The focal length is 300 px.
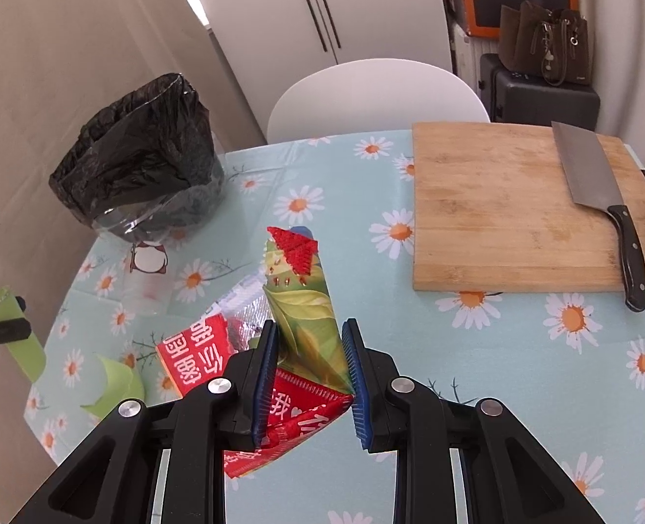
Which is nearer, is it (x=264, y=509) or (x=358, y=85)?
(x=264, y=509)

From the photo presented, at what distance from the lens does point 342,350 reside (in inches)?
3.95

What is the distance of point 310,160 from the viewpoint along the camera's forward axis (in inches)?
16.34

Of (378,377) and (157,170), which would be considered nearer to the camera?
(378,377)

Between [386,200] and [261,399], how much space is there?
0.291 meters

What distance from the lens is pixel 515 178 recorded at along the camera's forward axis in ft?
0.907

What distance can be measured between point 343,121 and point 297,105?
0.296 feet

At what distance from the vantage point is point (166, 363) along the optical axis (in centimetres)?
13.9

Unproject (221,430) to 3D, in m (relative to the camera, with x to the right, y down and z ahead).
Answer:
(-0.024, 0.042, 0.063)

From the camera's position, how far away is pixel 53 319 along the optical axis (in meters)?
0.528

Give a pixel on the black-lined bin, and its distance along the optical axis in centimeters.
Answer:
(140, 174), 26.5 centimeters

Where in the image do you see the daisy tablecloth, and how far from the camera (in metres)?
(526, 370), 0.192 metres

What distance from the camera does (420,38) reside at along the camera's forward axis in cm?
93.0

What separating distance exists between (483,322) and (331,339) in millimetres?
186

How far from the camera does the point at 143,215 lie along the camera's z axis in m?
0.316

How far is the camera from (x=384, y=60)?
41.7cm

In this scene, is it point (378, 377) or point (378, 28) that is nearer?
point (378, 377)

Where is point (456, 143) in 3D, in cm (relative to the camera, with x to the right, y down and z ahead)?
(17.0, -14.7, 33.1)

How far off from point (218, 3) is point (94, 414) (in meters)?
1.469
